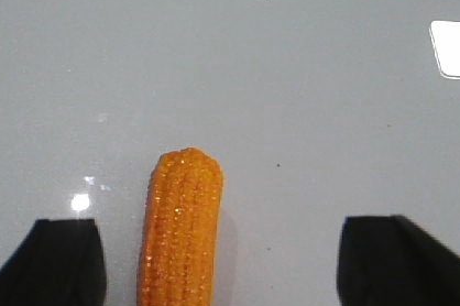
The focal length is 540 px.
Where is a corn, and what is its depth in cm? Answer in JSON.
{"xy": [177, 273], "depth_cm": 28.9}
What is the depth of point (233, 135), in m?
0.397
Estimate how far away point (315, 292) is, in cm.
32.3
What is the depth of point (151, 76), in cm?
43.3
